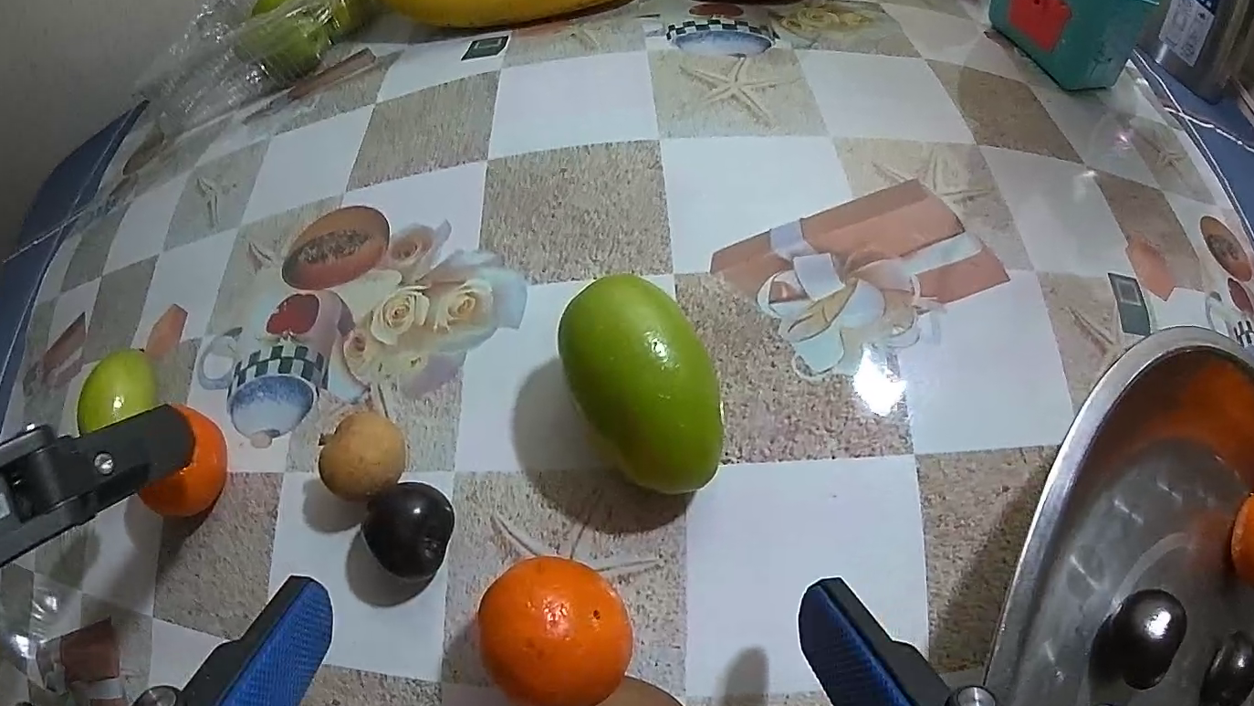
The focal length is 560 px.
After turning this image a quarter turn clockwise, is the oval green fruit seen at (637,369) above or below the dark round fruit seen at (409,521)? Answer: below
Which side of centre, right or left, is the only one the dark round fruit seen at (409,521) is absent from? Answer: right
